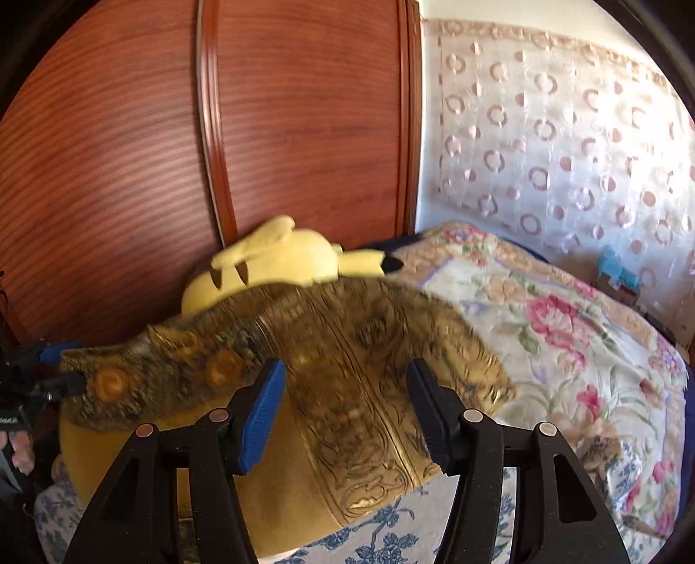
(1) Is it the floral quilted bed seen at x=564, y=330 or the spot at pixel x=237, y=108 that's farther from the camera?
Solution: The floral quilted bed seen at x=564, y=330.
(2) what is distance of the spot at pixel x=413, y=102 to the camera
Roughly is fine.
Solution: ~75 cm.
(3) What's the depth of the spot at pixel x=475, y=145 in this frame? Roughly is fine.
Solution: ~135 cm.
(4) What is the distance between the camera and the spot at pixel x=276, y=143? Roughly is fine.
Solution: ~55 cm.
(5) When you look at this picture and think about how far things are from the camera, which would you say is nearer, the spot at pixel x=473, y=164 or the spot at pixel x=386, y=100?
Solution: The spot at pixel x=386, y=100.
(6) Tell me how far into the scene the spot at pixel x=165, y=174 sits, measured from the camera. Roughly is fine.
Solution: ~42 cm.
